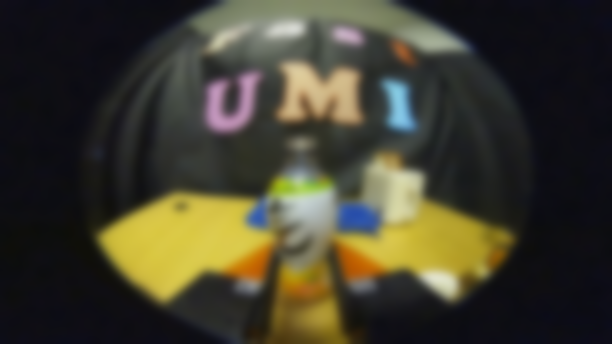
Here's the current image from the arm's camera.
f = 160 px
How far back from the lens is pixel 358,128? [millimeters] 577mm
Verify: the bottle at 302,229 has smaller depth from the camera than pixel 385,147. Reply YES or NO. YES
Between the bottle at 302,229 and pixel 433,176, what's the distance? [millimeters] 821mm
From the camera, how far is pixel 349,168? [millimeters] 605mm
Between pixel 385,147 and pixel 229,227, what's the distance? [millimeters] 665mm
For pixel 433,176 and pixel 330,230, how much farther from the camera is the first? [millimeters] 480mm
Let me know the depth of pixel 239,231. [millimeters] 310mm
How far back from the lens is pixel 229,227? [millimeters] 325mm
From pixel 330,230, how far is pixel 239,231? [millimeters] 291mm
